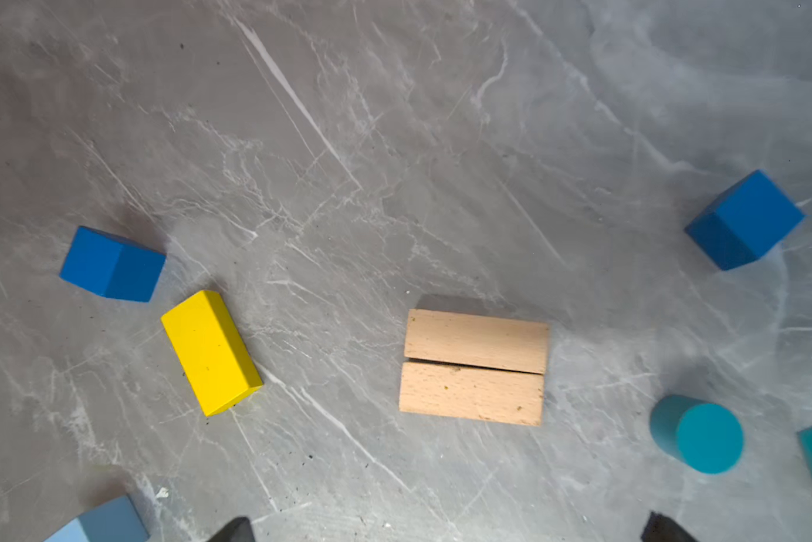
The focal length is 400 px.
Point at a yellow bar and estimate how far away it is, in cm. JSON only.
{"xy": [199, 324], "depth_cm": 22.2}
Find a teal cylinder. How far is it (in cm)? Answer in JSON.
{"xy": [695, 429], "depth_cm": 18.0}
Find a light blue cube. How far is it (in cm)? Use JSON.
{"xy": [105, 532], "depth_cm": 21.3}
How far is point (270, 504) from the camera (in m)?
0.227
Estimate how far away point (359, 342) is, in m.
0.228
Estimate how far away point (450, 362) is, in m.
0.208
